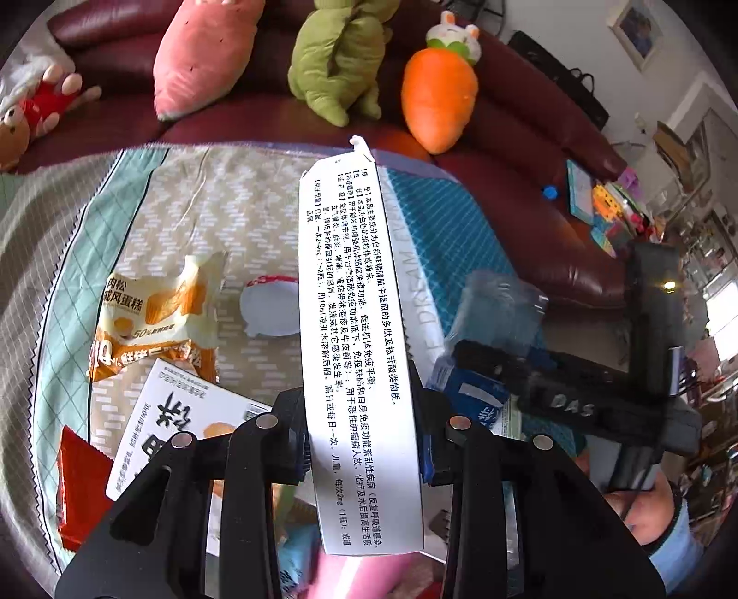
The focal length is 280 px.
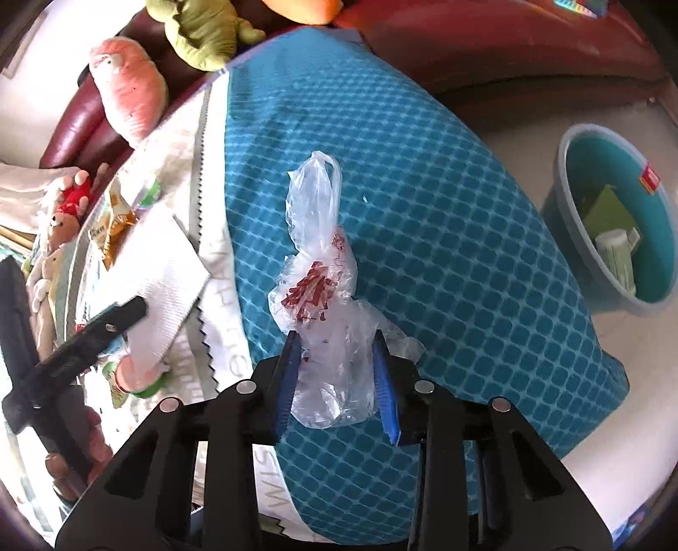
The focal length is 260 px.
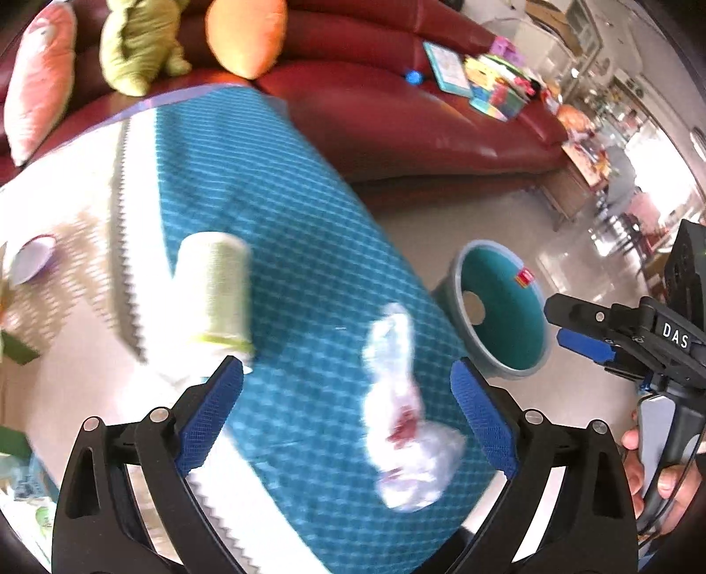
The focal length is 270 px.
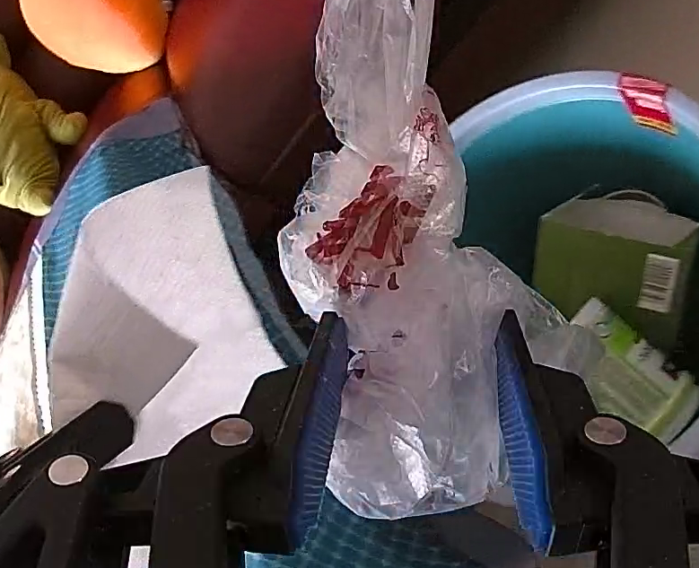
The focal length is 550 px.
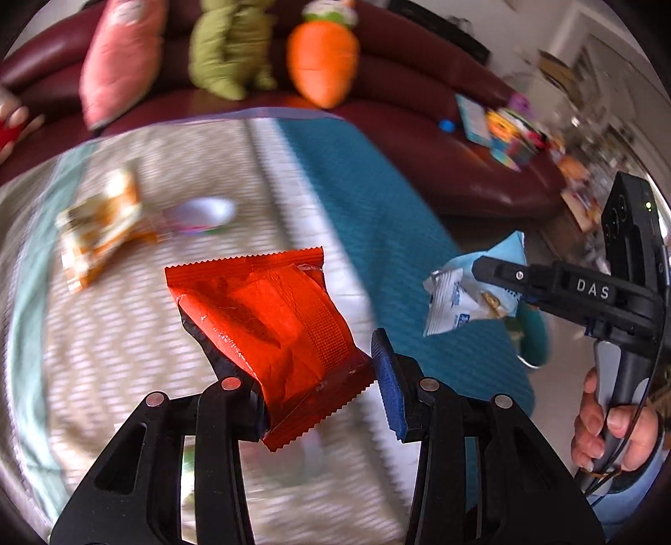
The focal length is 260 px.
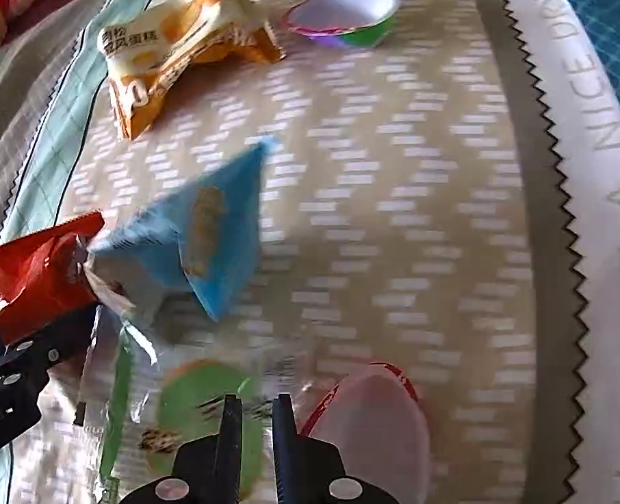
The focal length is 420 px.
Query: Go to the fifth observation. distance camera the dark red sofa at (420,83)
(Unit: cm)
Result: 90.7cm.
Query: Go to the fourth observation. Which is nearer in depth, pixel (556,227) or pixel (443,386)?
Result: Pixel (443,386).
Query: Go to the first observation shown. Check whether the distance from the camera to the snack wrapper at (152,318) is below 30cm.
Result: Yep.
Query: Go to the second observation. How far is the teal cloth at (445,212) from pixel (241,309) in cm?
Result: 15.0cm.
